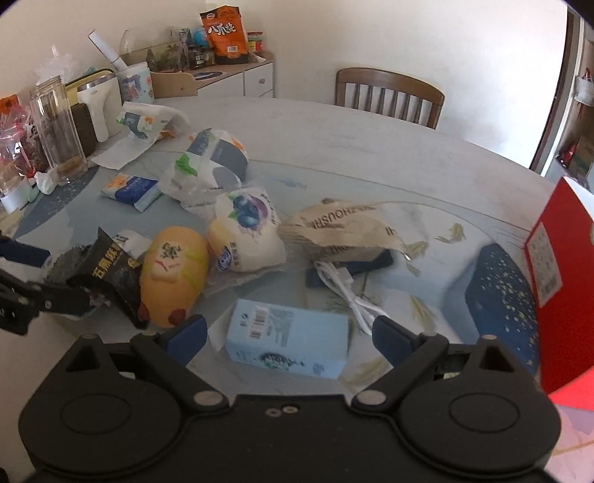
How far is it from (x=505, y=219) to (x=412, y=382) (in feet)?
1.188

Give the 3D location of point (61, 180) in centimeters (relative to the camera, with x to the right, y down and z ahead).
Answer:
(-37.4, -12.2, 32.6)

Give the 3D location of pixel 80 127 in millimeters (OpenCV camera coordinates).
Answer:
(-381, -231, 356)

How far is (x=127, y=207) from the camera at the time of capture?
0.936ft

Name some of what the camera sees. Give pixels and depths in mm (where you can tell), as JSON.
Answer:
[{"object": "light blue box", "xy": [286, 338], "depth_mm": 149}, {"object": "crumpled brown bag", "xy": [342, 227], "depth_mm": 180}, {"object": "black packet", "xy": [108, 268], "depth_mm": 172}, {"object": "bread bag", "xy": [245, 238], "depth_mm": 198}, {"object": "red box", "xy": [557, 268]}, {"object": "white cable", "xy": [345, 294]}]

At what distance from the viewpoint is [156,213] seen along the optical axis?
278 millimetres

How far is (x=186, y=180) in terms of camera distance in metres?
0.259

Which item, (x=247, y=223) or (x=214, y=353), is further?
(x=247, y=223)

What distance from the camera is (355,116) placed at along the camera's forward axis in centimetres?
50.3

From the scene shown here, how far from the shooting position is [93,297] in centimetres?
17.0

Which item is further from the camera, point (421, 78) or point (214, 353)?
point (421, 78)

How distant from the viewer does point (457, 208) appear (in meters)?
0.302

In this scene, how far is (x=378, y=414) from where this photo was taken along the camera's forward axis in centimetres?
5.2

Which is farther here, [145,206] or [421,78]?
[421,78]

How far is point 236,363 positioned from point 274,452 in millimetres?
139

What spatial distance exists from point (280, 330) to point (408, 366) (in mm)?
93

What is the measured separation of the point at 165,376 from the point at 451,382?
0.074m

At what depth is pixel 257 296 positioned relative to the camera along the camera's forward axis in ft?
0.686
